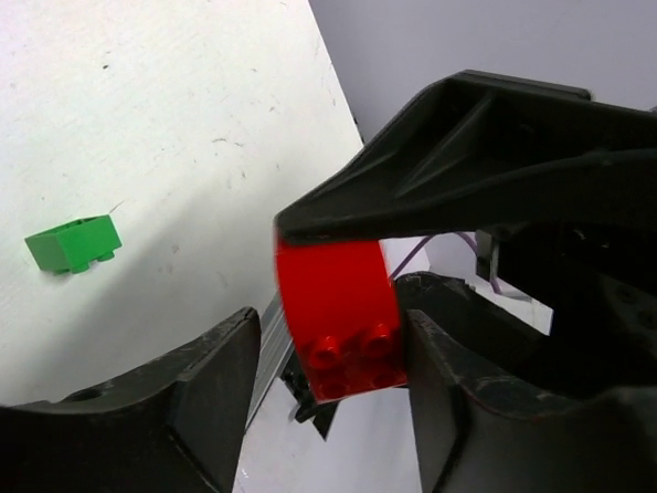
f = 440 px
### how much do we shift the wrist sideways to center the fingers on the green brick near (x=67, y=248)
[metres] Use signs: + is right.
-0.138

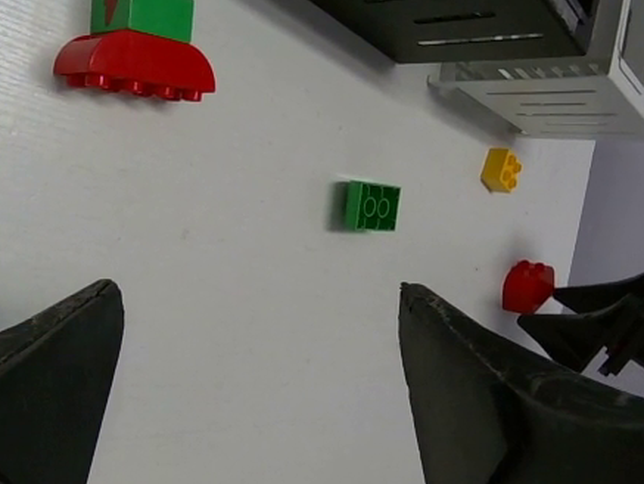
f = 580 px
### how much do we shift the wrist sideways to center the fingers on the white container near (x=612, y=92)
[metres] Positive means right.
+0.233

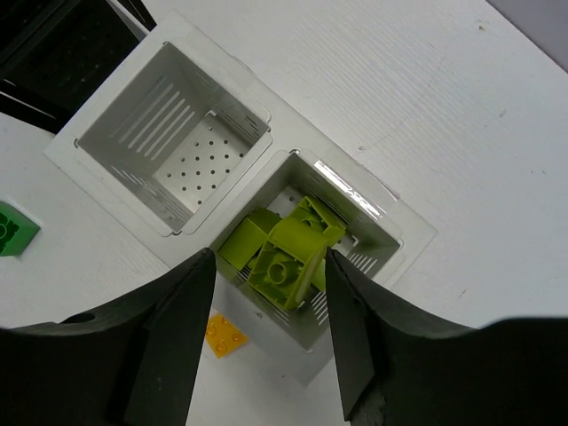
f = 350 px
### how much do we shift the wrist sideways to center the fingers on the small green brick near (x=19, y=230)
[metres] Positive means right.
-0.221

